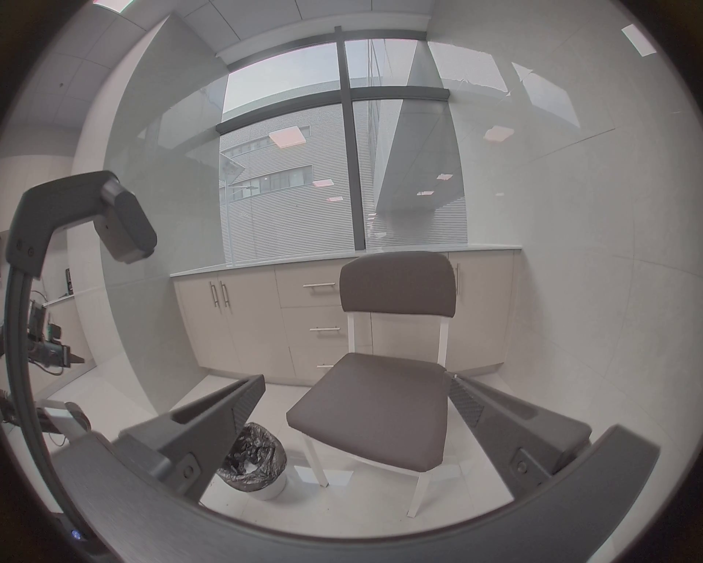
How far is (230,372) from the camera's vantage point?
111.8 cm

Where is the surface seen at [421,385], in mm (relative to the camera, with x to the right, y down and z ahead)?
(195, 286, 469)

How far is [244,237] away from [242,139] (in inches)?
34.25

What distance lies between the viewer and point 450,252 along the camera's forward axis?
790 mm

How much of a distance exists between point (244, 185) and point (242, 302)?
1034mm

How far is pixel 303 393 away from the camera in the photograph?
1.04m

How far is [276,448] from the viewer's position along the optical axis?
448 mm

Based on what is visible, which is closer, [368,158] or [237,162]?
[368,158]

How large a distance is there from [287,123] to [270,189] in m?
0.57

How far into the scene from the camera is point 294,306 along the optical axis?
0.91 m

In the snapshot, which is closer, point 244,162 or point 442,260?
point 442,260

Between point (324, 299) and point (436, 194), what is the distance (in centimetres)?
107.5

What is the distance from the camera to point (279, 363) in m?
1.00

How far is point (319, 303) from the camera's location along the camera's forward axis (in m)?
0.90

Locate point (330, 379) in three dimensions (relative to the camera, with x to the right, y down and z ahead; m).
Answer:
(-0.063, 0.294, 0.535)

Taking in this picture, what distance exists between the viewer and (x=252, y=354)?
100.2cm

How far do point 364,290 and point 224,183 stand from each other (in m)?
1.60

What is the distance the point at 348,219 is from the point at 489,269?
0.94 meters

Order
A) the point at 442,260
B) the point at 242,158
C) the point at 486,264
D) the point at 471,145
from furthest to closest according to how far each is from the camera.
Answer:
the point at 242,158
the point at 471,145
the point at 486,264
the point at 442,260

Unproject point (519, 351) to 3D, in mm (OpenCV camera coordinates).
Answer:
(894, 365, 761)

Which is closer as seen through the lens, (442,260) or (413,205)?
(442,260)

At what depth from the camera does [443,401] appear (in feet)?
1.30

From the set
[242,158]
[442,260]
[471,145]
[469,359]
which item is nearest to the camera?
[442,260]
